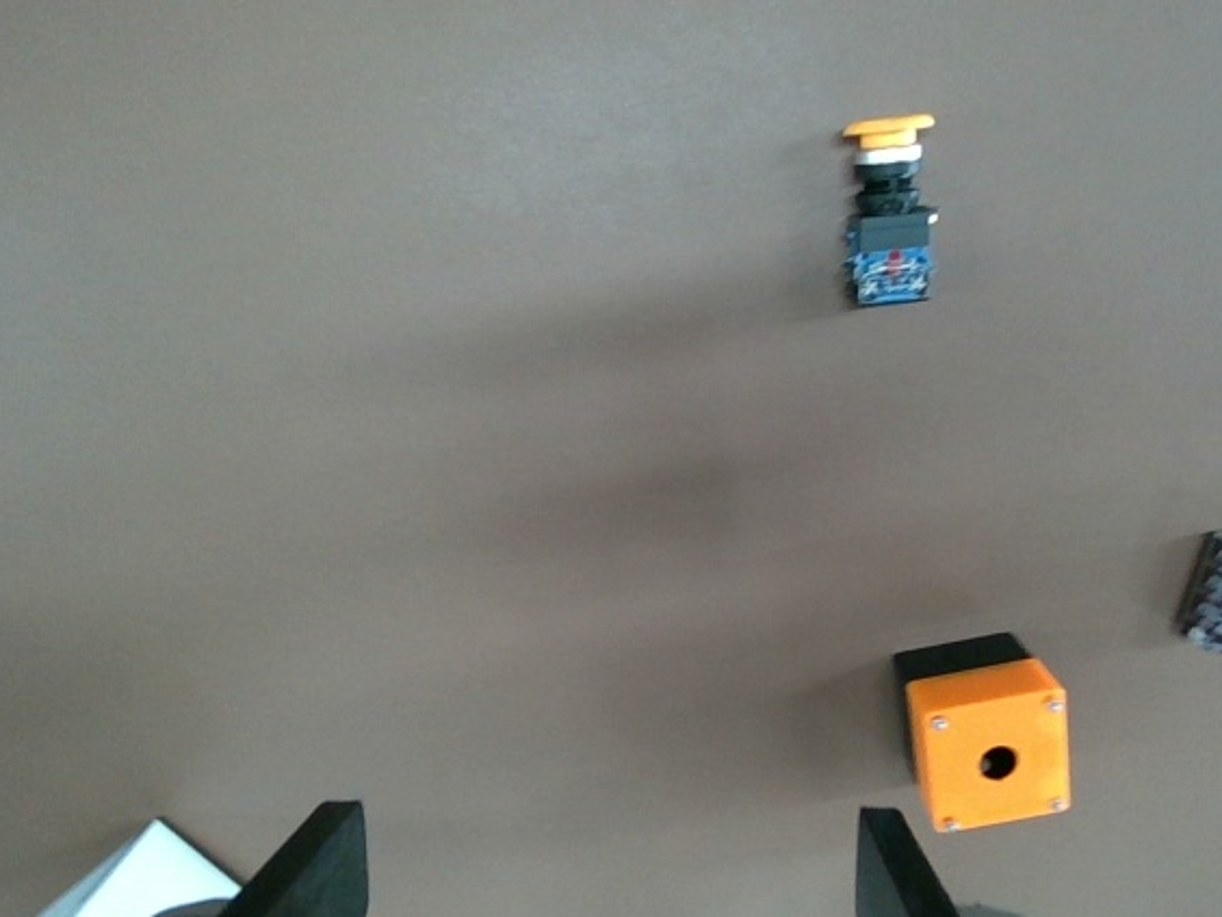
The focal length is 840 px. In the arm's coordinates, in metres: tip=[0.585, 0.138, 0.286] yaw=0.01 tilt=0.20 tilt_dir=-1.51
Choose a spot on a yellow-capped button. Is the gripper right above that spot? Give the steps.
Yellow-capped button: pixel (889, 209)
Spot straight below the gripper: (642, 463)
Gap right in the image: about 0.114 m
Gap up in the image: about 0.125 m
Image right, in the arm's axes = (cos(yaw), sin(yaw)) = (cos(0.01), sin(0.01)) = (1.000, 0.010)
Image up, in the arm's axes = (-sin(yaw), cos(yaw)) = (-0.010, 1.000)
Move = gap right * image right + gap up * image up = 0.114 * (1.000, 0.010) + 0.125 * (-0.010, 1.000) = (0.113, 0.126) m
Target = tip + move = (0.585, 0.138) + (0.113, 0.126) = (0.698, 0.264) m
Distance to move = sqrt(0.113^2 + 0.126^2) = 0.169 m
Lined up (within 0.02 m)? 0.169 >= 0.02, so no
